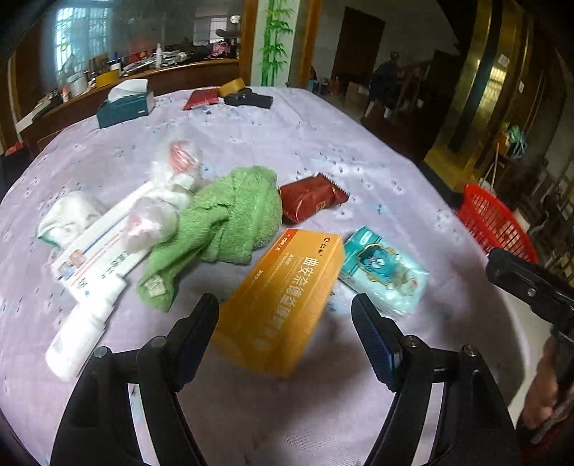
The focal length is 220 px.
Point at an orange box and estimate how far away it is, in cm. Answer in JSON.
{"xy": [283, 301], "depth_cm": 12.5}
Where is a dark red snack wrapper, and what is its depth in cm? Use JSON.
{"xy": [310, 201], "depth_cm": 19.4}
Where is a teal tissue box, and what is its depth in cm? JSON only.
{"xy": [124, 106], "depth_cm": 34.4}
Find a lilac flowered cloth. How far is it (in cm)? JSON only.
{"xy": [273, 129], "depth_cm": 34.9}
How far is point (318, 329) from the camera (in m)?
0.144
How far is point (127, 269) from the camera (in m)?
0.144
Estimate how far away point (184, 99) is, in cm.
46.1
